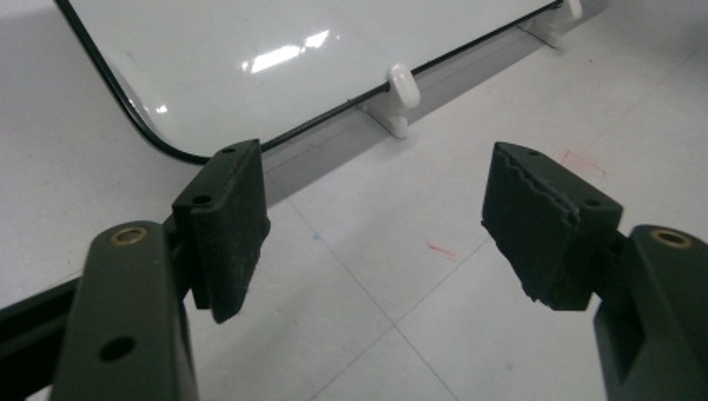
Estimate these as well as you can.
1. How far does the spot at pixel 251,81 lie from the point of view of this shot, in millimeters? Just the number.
144
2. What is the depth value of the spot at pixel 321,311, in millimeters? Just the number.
144
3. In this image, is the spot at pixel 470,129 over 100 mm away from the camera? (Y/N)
Y
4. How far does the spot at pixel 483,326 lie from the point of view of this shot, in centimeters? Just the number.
14.9
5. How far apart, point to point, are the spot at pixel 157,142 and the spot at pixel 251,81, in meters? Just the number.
0.043
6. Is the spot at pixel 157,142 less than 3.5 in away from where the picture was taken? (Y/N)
N
